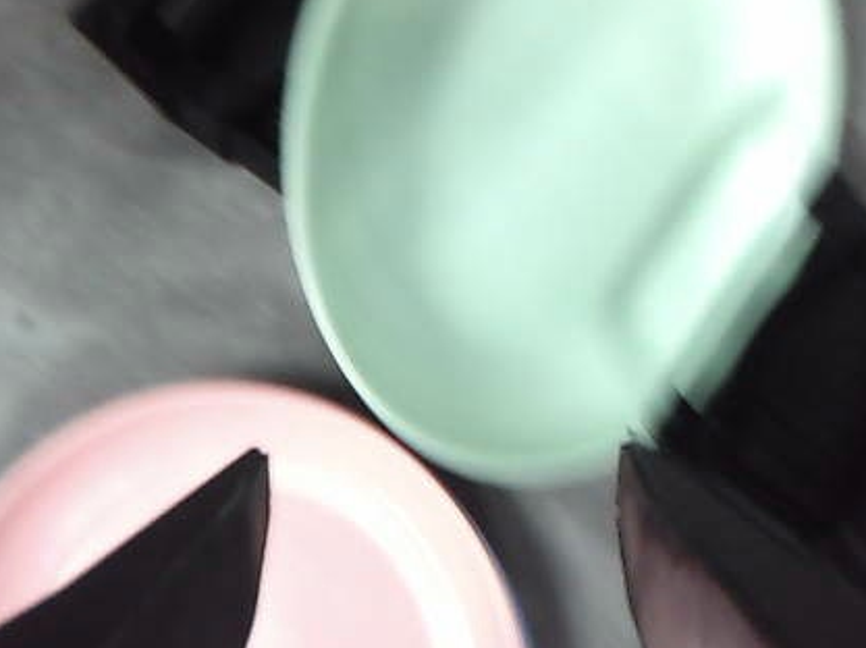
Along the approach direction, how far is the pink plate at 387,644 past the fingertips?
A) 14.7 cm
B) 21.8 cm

A

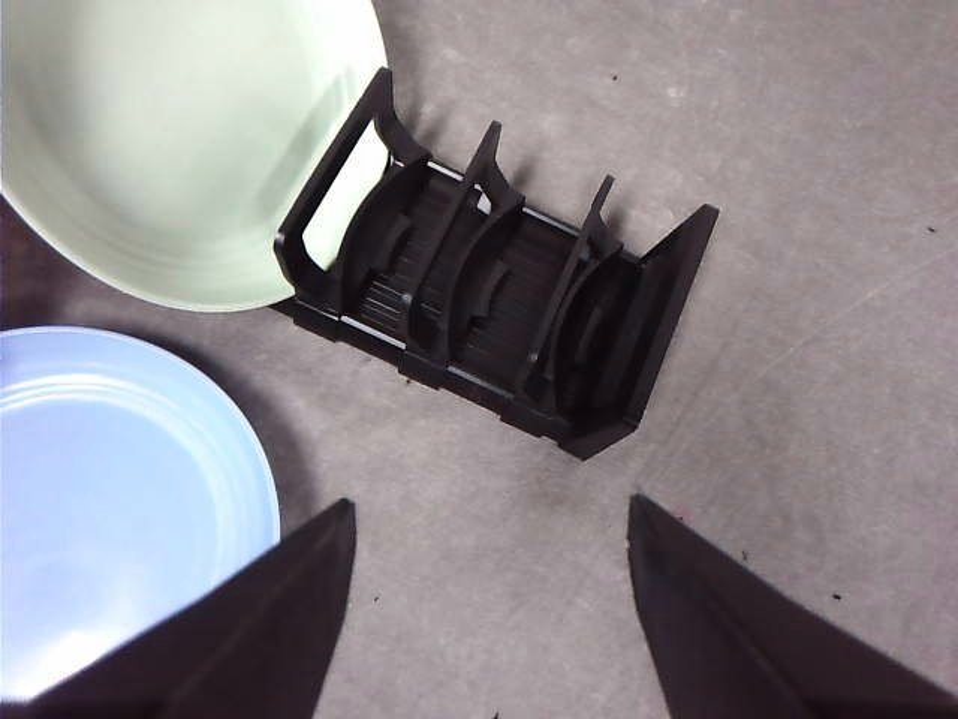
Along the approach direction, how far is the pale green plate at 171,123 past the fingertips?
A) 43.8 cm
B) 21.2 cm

B

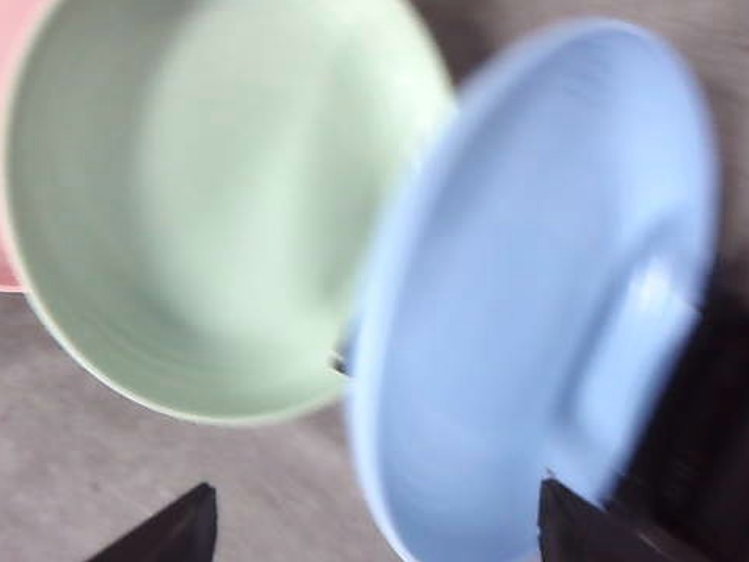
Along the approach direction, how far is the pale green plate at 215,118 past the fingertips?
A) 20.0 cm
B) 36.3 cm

A

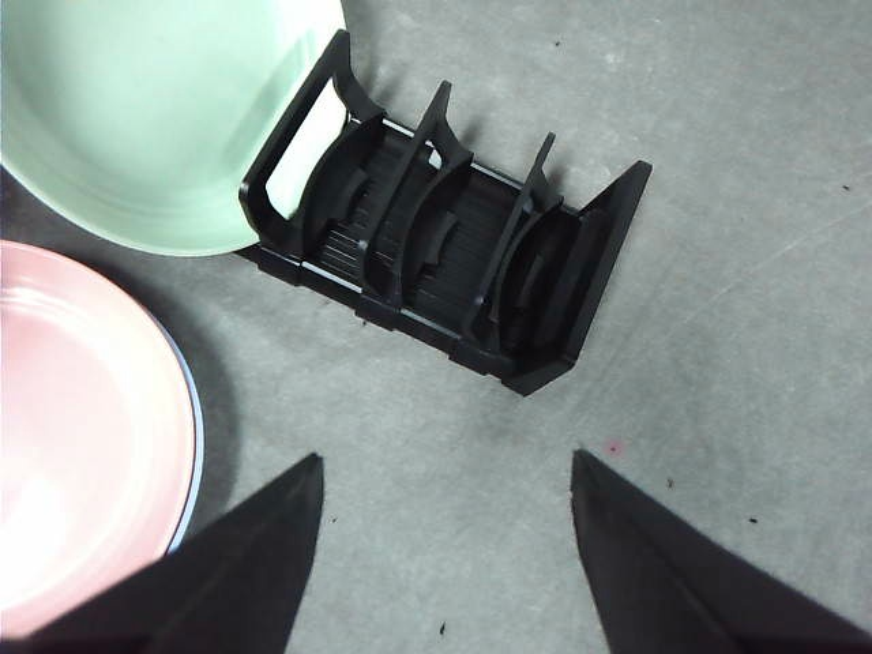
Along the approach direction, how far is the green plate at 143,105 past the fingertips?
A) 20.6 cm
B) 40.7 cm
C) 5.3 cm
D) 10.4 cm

A

